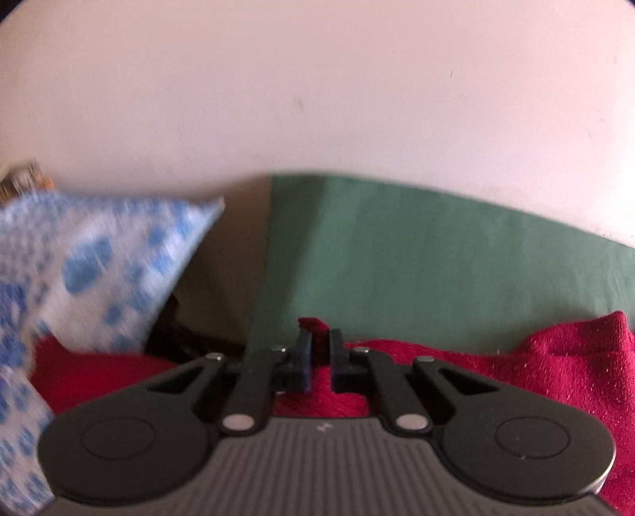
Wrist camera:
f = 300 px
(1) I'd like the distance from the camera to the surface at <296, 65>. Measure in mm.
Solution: 218mm
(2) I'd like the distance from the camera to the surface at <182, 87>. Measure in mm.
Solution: 243mm
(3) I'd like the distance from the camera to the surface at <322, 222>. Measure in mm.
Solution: 263mm
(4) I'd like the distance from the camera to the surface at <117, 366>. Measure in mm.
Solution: 175mm
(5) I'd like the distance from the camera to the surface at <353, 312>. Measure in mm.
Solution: 213mm
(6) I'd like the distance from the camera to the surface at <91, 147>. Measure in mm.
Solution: 316mm
